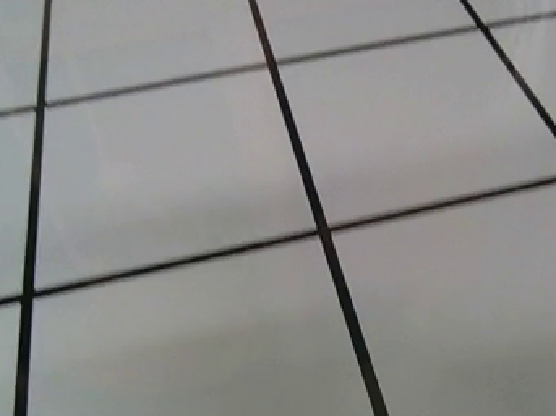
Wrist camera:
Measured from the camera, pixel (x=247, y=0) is 33.2 centimetres away.
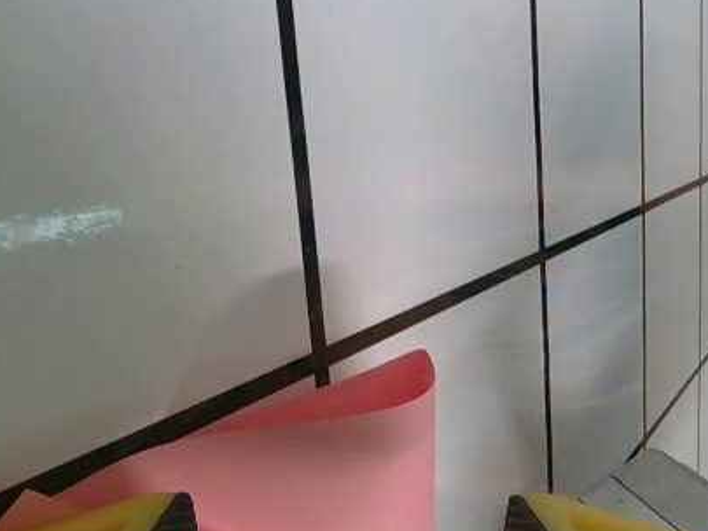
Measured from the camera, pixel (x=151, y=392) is 9.7 centimetres away.
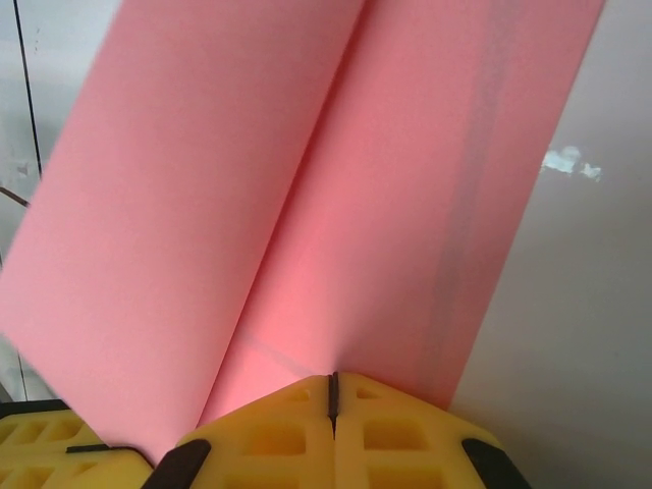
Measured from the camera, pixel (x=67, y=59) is 14.6 centimetres away.
